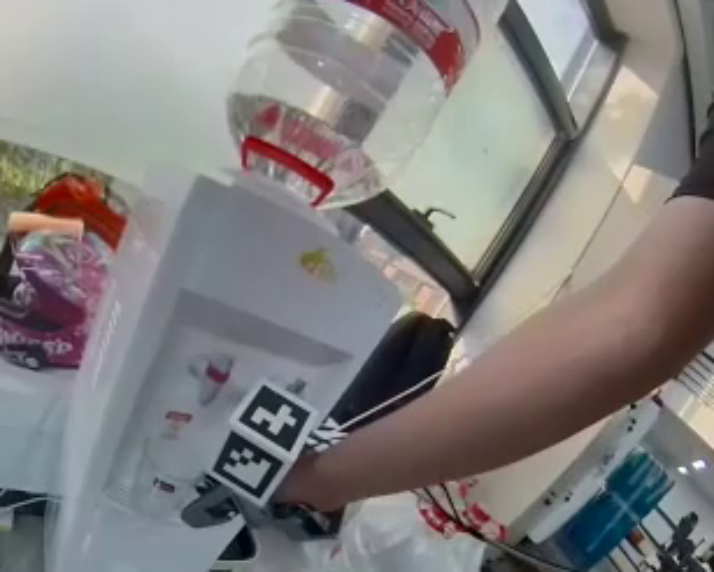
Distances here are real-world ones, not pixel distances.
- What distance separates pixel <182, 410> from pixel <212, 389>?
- Approximately 0.066 meters.
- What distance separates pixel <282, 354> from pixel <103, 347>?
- Approximately 0.230 meters.
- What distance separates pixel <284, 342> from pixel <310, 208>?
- Approximately 0.160 meters.
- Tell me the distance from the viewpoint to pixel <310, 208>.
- Approximately 0.424 meters.
